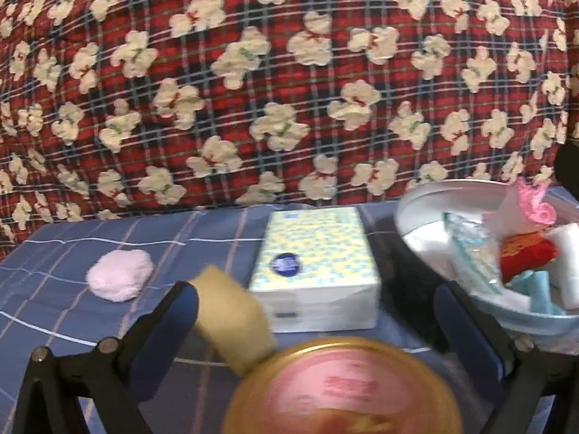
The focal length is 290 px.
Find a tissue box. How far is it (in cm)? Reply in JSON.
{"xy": [314, 280], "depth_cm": 19.6}
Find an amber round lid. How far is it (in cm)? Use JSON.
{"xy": [335, 413], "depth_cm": 10.2}
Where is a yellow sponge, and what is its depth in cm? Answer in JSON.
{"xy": [231, 320], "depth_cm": 15.5}
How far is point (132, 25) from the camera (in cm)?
27.9
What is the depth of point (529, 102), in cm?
40.7
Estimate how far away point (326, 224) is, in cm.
26.8
